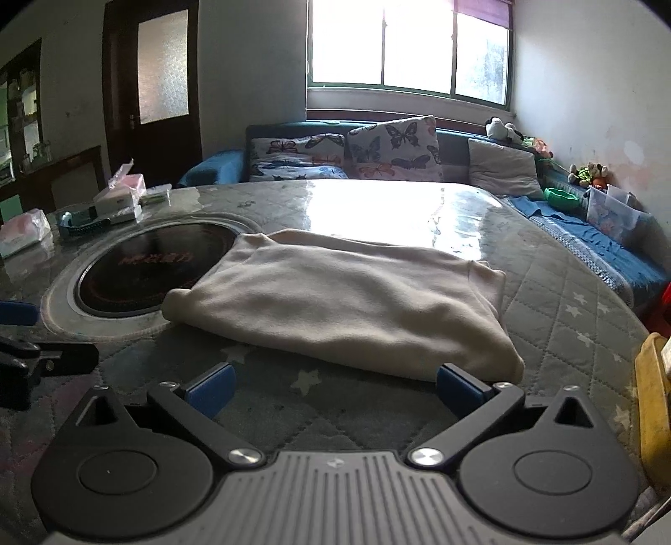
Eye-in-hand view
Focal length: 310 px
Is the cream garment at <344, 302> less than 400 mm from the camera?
Yes.
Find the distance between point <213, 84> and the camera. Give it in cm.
173.4 cm.
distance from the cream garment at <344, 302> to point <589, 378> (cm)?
22.0 cm.
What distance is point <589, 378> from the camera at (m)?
0.187 m.
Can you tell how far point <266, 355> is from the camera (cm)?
22.0 cm.
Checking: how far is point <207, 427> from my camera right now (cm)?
6.5 cm.
